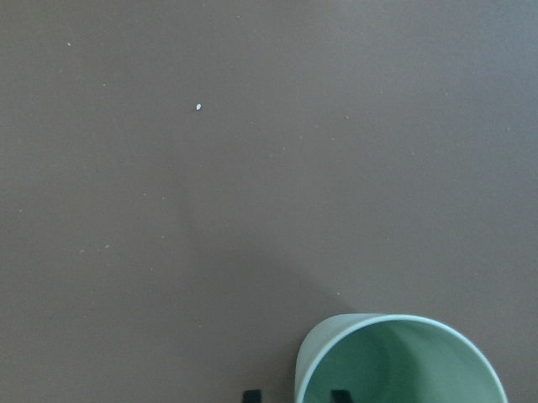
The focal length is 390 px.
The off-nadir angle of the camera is 9°.
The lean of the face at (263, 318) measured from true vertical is 90°.
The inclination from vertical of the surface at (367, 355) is 86°.
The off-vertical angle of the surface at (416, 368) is 9°.
